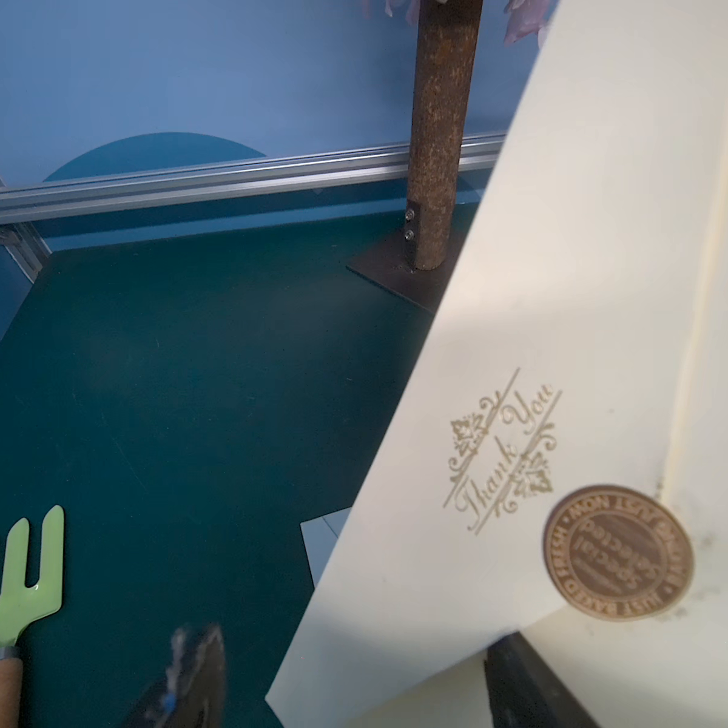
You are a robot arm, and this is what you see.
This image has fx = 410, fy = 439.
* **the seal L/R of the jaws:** right
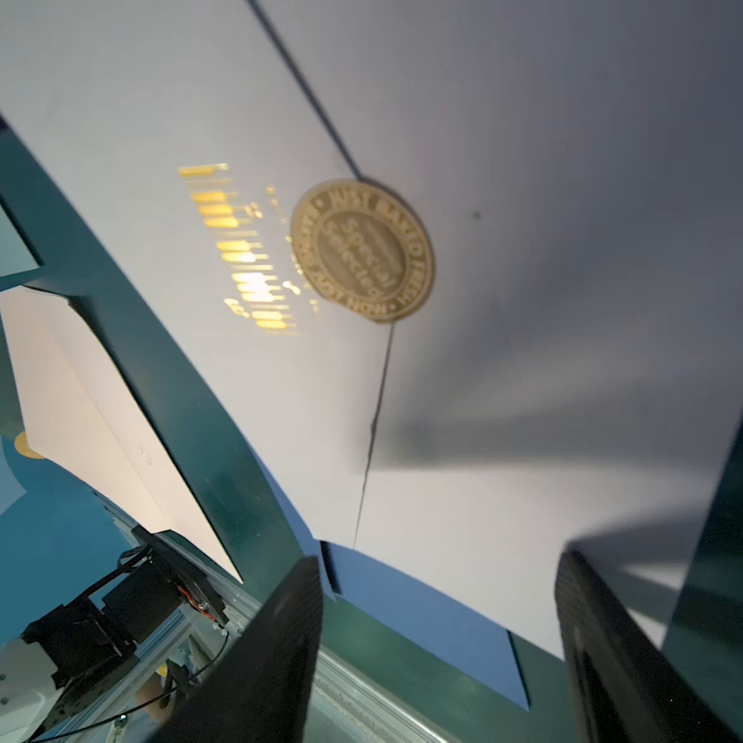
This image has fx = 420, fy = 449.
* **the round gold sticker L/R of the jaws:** left
